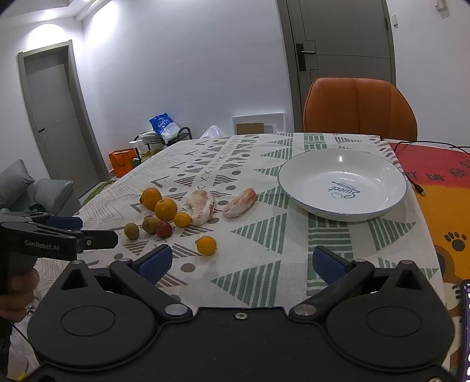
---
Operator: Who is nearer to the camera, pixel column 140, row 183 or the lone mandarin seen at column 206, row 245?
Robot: lone mandarin seen at column 206, row 245
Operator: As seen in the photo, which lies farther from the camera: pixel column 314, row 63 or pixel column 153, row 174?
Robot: pixel column 314, row 63
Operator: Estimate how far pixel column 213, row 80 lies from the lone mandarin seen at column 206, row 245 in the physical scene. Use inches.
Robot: 72.4
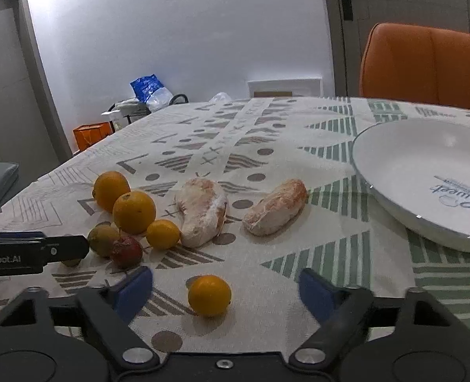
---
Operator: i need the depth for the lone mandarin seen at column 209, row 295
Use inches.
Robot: 6.2
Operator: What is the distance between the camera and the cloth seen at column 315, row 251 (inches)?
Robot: 7.6
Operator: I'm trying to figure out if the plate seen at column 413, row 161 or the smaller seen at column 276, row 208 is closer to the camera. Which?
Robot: smaller
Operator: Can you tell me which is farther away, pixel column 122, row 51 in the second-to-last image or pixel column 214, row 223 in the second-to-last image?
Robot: pixel column 122, row 51 in the second-to-last image
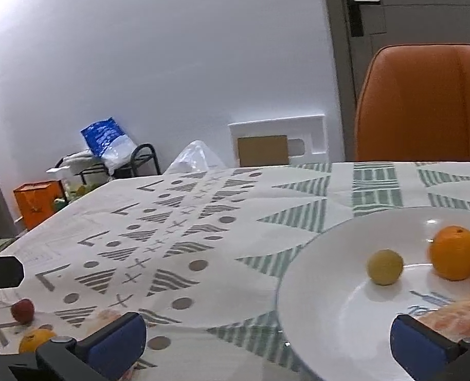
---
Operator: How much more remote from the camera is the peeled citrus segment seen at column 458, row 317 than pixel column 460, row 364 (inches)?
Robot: 4.8
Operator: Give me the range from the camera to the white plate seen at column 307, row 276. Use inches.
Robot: 10.2
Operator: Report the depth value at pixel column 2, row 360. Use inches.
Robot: 2.8
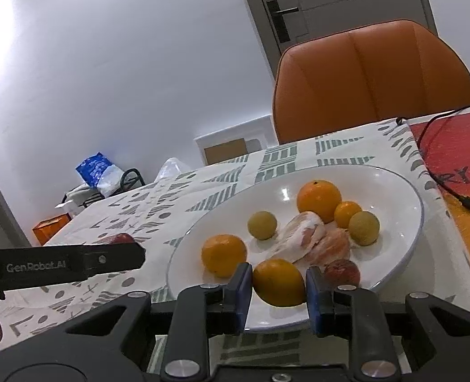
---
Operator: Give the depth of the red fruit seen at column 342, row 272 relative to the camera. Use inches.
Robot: 8.1
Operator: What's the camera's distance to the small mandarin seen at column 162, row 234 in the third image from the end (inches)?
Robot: 8.5
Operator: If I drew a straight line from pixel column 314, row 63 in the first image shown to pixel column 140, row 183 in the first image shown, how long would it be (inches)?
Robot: 62.5
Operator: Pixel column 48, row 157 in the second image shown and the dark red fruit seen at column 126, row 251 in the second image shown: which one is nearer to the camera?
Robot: dark red fruit seen at column 126, row 251 in the second image shown
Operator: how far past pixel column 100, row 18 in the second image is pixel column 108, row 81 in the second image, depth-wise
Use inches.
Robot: 11.8
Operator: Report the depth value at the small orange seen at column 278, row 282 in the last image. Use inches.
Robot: 4.9
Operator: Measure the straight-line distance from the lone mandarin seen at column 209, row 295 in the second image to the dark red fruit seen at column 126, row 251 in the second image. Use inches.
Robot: 3.3
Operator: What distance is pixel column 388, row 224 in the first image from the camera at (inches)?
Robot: 9.9
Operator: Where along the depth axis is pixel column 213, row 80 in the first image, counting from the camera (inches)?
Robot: 68.8
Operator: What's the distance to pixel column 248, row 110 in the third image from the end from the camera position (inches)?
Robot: 19.9
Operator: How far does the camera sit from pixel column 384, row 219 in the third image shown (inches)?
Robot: 11.7
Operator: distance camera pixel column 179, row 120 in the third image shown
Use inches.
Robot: 77.4
